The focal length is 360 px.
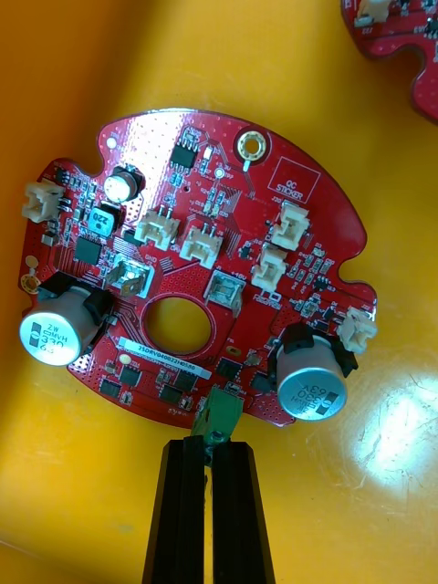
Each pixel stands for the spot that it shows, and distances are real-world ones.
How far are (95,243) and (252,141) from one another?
0.047 metres

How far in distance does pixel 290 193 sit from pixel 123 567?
15.0 centimetres

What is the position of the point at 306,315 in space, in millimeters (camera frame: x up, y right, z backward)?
(-9, 25, -95)

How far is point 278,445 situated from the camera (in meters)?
0.115

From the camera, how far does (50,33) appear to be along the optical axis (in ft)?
0.237

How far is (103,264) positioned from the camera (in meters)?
0.096

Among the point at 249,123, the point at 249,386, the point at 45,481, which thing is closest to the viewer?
the point at 249,123

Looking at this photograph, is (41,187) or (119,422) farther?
(119,422)

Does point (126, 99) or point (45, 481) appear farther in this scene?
point (45, 481)

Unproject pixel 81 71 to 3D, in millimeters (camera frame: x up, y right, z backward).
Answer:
(50, -30, -84)

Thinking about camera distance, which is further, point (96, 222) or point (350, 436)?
point (350, 436)

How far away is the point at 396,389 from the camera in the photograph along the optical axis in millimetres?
107

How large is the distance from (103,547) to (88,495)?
0.080 feet

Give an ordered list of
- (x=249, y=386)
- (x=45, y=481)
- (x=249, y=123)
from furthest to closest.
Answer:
(x=45, y=481)
(x=249, y=386)
(x=249, y=123)

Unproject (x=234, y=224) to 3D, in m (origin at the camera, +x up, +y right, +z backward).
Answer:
(0.014, 0.006, -0.089)

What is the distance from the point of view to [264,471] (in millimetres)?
118

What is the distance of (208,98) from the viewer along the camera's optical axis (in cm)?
8.9

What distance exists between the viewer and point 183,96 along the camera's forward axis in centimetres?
8.9

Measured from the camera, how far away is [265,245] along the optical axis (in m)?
0.089

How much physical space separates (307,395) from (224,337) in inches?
1.05

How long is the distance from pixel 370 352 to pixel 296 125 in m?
0.067

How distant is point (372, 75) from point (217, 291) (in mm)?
64

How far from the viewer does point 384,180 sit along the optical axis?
0.091 meters
